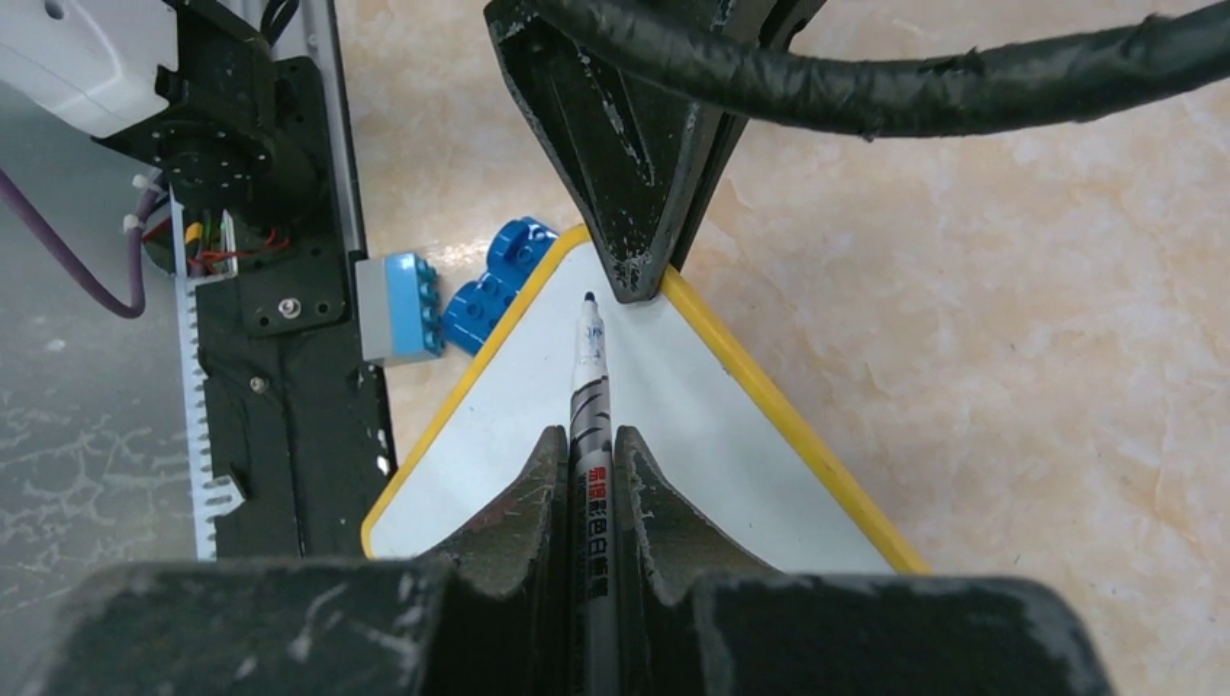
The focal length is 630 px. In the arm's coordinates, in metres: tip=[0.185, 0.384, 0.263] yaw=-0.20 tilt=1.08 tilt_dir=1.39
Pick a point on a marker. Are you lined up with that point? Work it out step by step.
Marker: pixel (591, 499)
Where the gripper would land if lowered vertically: (616, 469)
Error right in the image: about 0.002 m
Error up in the image: about -0.013 m
Image right, in the arm's axes = (cos(yaw), sin(yaw)) = (cos(-0.20), sin(-0.20)) = (0.980, -0.199)
Image up, in the arm's axes = (-sin(yaw), cos(yaw)) = (0.199, 0.980)
Move = error right * image right + error up * image up = 0.002 * (0.980, -0.199) + (-0.013) * (0.199, 0.980) = (-0.001, -0.013) m
Goal = tip + move = (0.185, 0.384) + (-0.001, -0.013) = (0.184, 0.371) m
Distance to move = sqrt((-0.001)^2 + (-0.013)^2) = 0.013 m
Lined up (within 0.02 m)? 0.013 < 0.02, so yes
